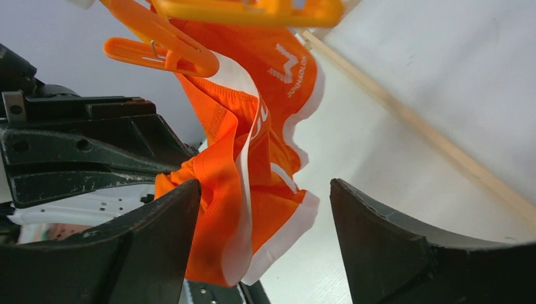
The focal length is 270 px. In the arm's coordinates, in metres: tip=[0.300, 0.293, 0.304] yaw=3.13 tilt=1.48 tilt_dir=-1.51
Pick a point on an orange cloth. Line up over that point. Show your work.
Orange cloth: at (251, 101)
Spot straight below the gripper: (403, 265)
Gap right in the picture ~ -0.001 m
Gap up in the picture ~ 0.051 m
Picture right, in the arm's axes = (cos(yaw), sin(yaw)) = (cos(3.13), sin(3.13)) = (-1.000, 0.012)
Picture up, in the arm's axes = (-sin(yaw), cos(yaw)) = (-0.012, -1.000)
Move = gap right * picture right + gap up * picture up = -0.001 * (-1.000, 0.012) + 0.051 * (-0.012, -1.000) = (0.000, -0.051) m
Target = tip + move = (0.300, 0.293) + (0.000, -0.051) = (0.300, 0.242) m
Distance to move = sqrt(0.000**2 + (-0.051)**2) = 0.051 m
Lined up already (within 0.02 m)? 0.051 >= 0.02, so no
